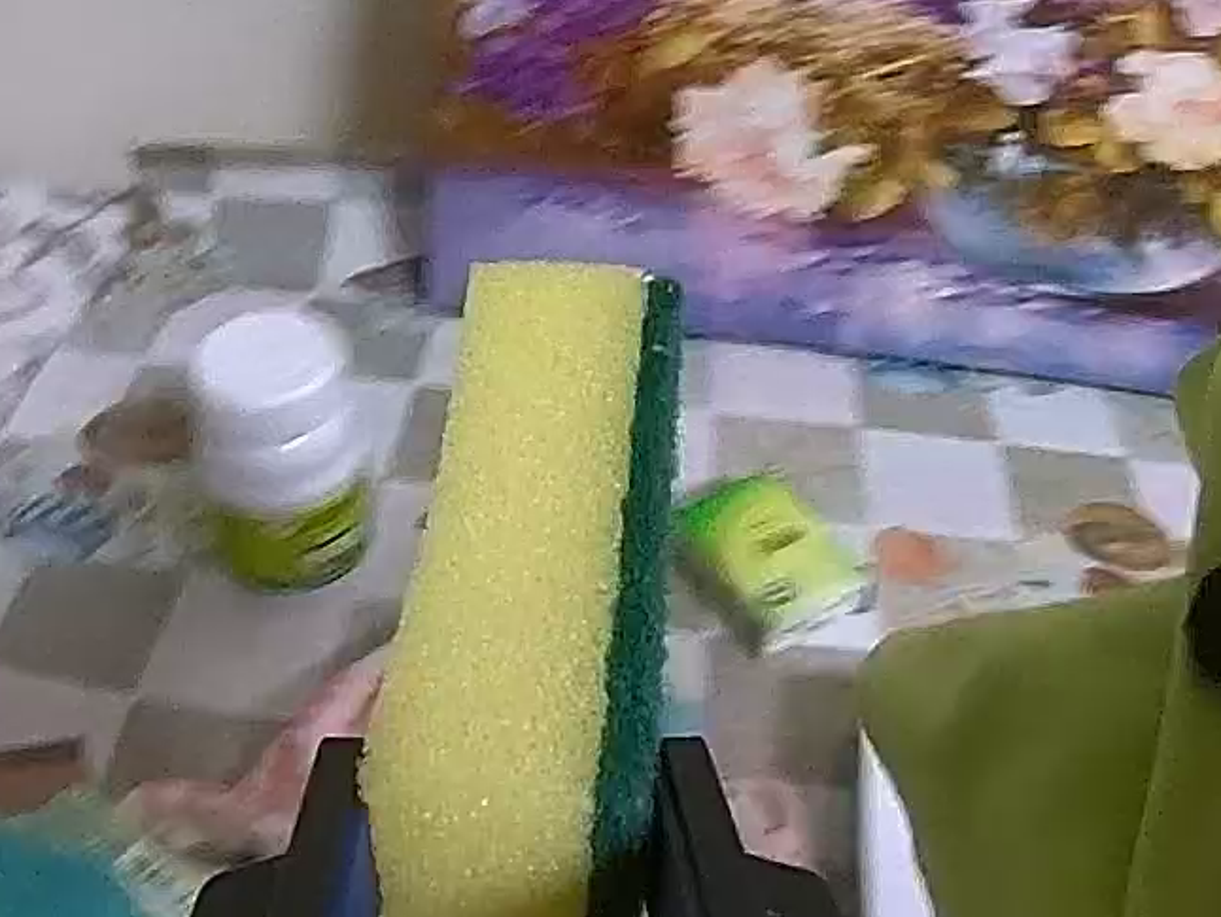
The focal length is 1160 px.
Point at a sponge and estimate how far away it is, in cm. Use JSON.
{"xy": [520, 708], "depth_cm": 11.8}
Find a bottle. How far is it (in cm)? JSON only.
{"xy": [278, 443], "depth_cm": 37.4}
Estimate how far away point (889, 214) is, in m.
0.506
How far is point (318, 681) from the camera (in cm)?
40.6
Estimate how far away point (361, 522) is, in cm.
42.1
